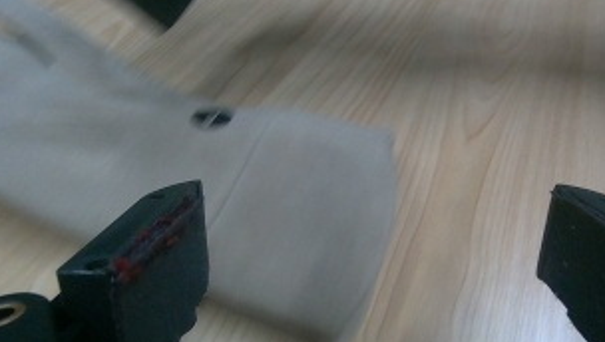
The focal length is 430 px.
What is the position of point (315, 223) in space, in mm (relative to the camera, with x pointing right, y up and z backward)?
(5, -21, -170)

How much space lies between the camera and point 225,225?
17.2 centimetres

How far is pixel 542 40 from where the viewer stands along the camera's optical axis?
9.71 inches

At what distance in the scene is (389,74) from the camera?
23.3cm

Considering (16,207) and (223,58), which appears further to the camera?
(223,58)

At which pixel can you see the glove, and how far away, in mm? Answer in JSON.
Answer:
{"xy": [291, 213], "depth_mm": 174}

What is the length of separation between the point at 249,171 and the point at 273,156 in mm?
13

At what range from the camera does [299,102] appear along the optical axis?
8.71 inches

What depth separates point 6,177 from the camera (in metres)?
0.185

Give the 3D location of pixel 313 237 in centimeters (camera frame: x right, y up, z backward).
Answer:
(0.4, -2.6, -16.5)

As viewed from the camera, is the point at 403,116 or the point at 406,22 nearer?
the point at 403,116

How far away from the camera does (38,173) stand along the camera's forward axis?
185 mm

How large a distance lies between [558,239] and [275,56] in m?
0.193

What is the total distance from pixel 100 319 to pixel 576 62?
0.260 meters

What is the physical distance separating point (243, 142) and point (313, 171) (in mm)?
35

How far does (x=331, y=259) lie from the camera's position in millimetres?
158

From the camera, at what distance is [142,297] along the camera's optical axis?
7.2cm

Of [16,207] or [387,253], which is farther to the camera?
[16,207]
